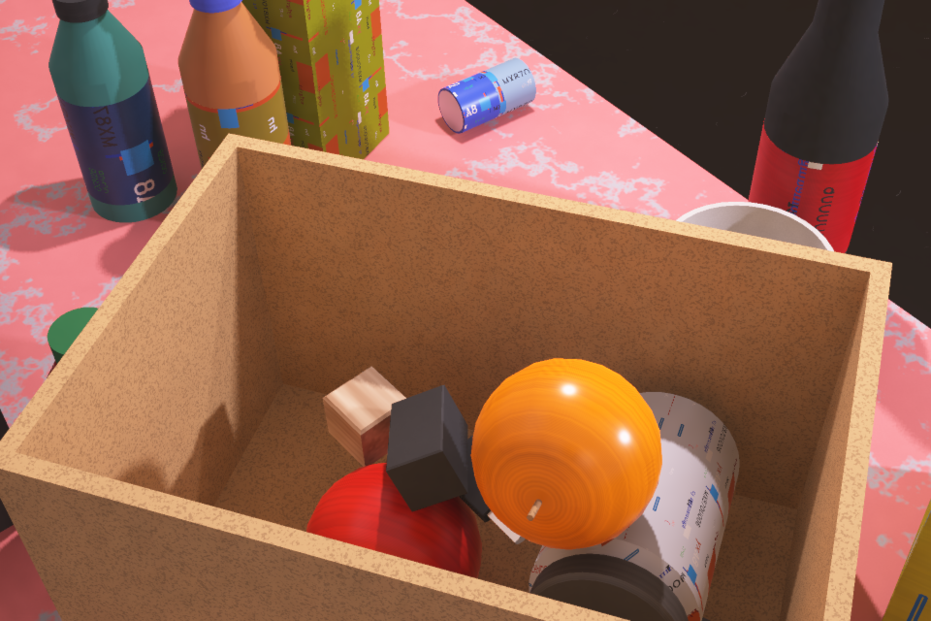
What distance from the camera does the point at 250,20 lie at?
2.243 ft

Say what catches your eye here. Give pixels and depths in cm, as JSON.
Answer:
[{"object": "battery", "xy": [487, 95], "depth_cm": 82.1}]

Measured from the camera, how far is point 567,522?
0.44m

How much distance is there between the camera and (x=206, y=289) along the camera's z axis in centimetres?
55.8

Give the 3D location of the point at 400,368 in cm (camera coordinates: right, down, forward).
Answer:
(-3.4, 3.0, 63.4)

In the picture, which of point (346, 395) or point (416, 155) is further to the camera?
point (416, 155)

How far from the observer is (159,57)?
0.91 m

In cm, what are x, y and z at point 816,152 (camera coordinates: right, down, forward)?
(18.0, -8.1, 62.3)

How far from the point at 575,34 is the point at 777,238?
5.807 ft

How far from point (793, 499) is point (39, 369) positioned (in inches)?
16.60

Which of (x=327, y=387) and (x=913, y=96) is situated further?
(x=913, y=96)

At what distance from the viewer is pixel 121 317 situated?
489mm

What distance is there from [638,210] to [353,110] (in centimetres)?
19.5

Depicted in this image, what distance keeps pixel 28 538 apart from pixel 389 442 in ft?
0.49

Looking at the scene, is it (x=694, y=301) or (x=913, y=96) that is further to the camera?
(x=913, y=96)

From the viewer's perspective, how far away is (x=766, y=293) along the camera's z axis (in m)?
0.52

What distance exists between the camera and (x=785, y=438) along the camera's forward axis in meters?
0.58

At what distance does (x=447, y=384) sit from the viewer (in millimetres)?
631
